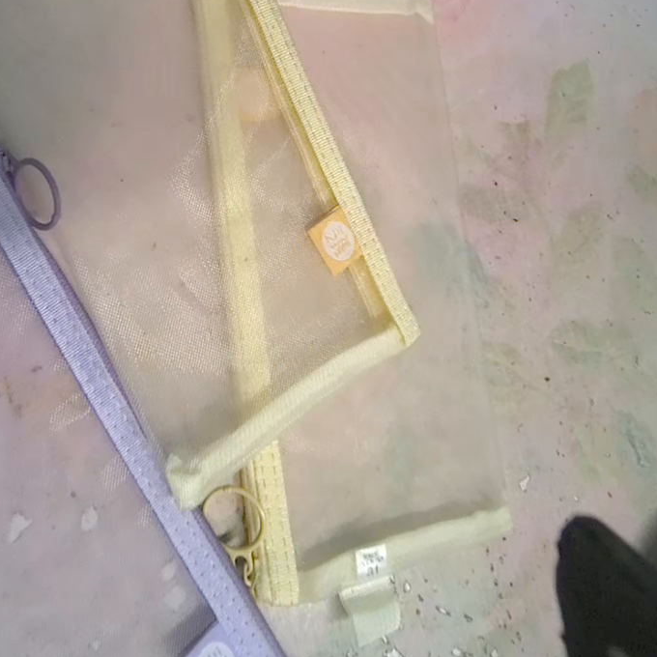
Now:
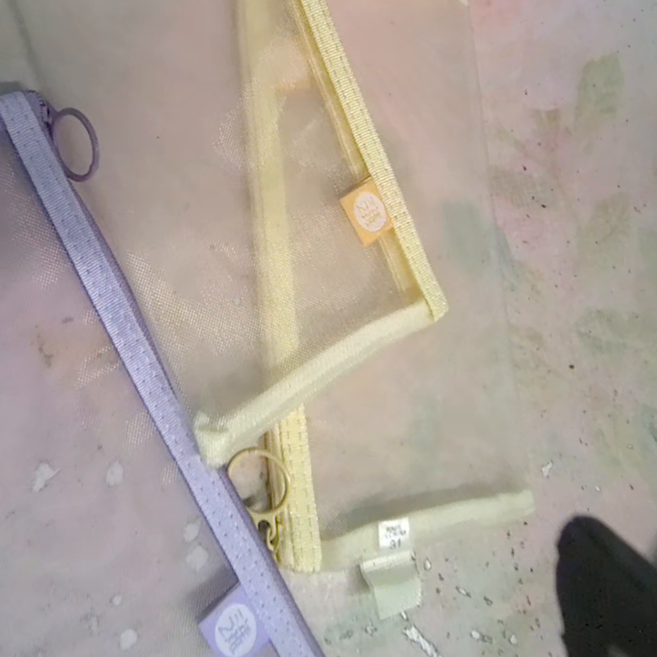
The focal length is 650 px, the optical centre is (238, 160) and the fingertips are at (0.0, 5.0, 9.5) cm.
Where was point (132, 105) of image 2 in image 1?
[95, 147]
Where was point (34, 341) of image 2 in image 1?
[3, 393]
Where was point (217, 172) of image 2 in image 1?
[183, 209]
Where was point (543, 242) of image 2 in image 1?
[516, 256]
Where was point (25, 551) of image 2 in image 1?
[1, 602]
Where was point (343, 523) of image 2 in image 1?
[320, 552]
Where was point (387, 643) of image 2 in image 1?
out of view
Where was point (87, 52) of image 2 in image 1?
[47, 97]
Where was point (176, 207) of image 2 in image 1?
[142, 247]
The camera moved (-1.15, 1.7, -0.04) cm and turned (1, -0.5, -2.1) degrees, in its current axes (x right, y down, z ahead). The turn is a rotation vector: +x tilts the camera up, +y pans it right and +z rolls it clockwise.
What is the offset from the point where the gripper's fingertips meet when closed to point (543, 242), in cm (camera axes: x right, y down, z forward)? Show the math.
In image 1: (516, 256)
Lens distortion: small
Without the rotation = (516, 256) rotated by (-1, 0.5, 2.1) degrees = (520, 278)
Shift in y = 278 - 242 = 36 px
Pixels from centre = 278 - 160 = 118 px
Depth = (focal length * move down - pixels from centre * move ahead) / shift = (650 * 1.7 - 118 * (-0.04)) / 36 = (1105 - (-4.72)) / 36 = 1109.72 / 36 = 30.8 cm
Right of the camera: about 14.5 cm
Down from the camera: about 3.6 cm
From the fingertips = (right, down, depth) - fingertips = (14.5, 3.6, 30.8) - (0.0, 5.0, 9.5) = (14.5, -1.4, 21.3) cm
Between the fingers? no
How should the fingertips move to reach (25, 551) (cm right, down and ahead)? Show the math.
In image 1: (1, 602)
Lens distortion: small
Without the rotation = (1, 602) rotated by (-1, 0.5, 2.1) degrees = (-12, 608)
Shift in y = 608 - 551 = 57 px
Pixels from centre = 608 - 160 = 448 px
Depth = (focal length * move down - pixels from centre * move ahead) / shift = (650 * 1.7 - 448 * (-0.04)) / 57 = (1105 - (-17.92)) / 57 = 1122.92 / 57 = 19.7 cm
Right of the camera: about -6.4 cm
Down from the camera: about 11.1 cm
From the fingertips = (right, down, depth) - fingertips = (-6.4, 11.1, 19.7) - (0.0, 5.0, 9.5) = (-6.4, 6.1, 10.2) cm
Between the fingers? no
